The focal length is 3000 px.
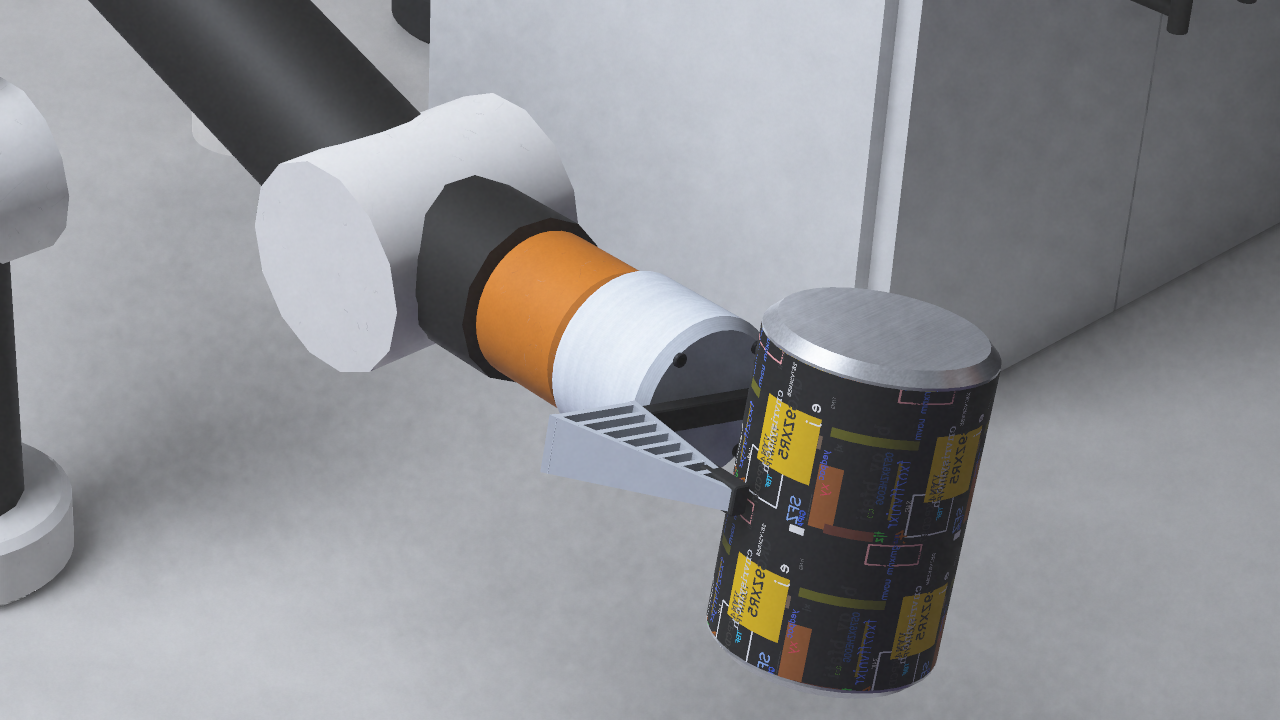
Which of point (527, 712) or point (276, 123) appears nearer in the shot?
point (276, 123)

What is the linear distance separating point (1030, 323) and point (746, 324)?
0.646 meters

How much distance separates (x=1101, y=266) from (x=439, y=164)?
2.152 ft

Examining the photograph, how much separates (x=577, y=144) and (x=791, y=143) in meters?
0.162

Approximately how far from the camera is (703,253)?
5.143 feet

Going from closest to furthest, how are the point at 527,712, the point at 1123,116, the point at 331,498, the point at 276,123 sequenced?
the point at 276,123 < the point at 527,712 < the point at 331,498 < the point at 1123,116

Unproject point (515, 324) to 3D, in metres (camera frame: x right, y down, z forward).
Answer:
(-0.042, -0.012, 1.010)

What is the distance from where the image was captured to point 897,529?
35.40 inches

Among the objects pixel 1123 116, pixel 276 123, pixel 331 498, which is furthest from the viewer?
pixel 1123 116

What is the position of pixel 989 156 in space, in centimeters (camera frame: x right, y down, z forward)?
(17.5, -10.2, 150.6)

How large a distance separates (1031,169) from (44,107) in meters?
0.621

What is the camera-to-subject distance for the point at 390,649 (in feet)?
4.499

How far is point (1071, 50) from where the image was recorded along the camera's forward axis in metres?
1.520

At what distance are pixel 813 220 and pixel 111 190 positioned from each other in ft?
1.476

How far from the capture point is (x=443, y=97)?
1.682 meters

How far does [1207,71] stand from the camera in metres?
1.627

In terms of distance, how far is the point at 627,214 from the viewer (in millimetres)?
1601

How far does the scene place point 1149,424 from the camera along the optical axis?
5.151ft

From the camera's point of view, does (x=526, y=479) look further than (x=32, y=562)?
Yes

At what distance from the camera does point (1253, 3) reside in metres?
1.632

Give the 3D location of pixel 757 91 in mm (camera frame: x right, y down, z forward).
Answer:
(58, -134, 1496)

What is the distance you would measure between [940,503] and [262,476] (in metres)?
0.644

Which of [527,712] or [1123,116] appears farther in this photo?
[1123,116]
